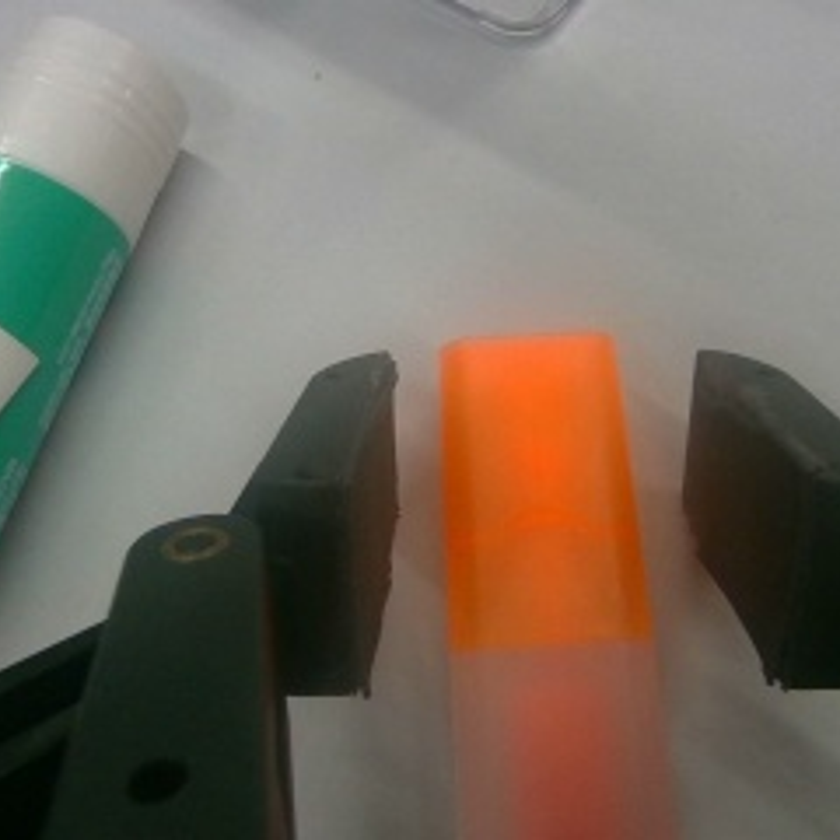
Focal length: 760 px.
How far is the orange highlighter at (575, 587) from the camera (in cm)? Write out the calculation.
Actual size ≈ 2.3 cm
Opposite edges: (449, 595), (645, 584)
Size in pixels = √((645 − 449)² + (595 − 584)²) = 196 px
Distance = focal length × actual size / size in pixels = 760 × 2.3 / 196 = 8.9 cm
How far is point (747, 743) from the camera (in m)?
0.10
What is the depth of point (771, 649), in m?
0.08
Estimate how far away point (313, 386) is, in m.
0.09
